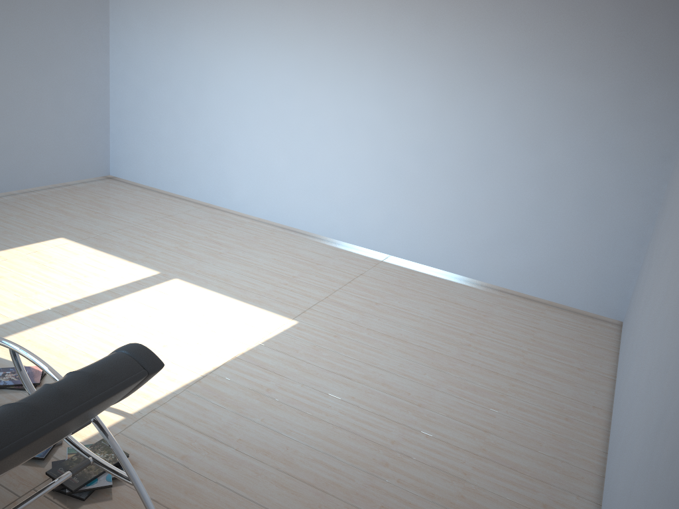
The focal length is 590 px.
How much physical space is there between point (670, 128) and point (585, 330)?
1.79 m

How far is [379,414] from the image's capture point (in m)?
3.52

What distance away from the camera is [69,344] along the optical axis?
3806 millimetres

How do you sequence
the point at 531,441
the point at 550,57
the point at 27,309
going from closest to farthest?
the point at 531,441, the point at 27,309, the point at 550,57

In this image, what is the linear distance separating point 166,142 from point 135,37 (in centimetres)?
126

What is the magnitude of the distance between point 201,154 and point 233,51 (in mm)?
1263

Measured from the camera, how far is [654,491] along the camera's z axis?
1.82 metres

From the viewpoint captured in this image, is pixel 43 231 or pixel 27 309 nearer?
pixel 27 309

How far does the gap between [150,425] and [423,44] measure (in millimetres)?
4089

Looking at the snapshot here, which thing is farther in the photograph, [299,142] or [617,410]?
[299,142]

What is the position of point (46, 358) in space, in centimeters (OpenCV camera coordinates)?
(-180, 64, 362)

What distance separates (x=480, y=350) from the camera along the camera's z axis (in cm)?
446

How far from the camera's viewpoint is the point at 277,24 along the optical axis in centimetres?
609

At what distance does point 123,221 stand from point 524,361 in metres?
4.25

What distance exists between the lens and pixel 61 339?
385 centimetres

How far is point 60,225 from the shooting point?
230 inches

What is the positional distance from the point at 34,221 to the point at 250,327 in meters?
2.94

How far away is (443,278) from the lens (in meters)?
5.82

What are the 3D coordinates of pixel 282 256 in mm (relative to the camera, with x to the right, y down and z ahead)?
(-569, 16, 5831)

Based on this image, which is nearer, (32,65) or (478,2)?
(478,2)

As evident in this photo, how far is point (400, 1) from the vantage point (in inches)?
215

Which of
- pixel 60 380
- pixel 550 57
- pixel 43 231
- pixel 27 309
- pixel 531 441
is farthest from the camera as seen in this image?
pixel 43 231

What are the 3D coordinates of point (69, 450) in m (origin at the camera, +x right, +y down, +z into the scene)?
(-1.30, 0.94, 2.83)
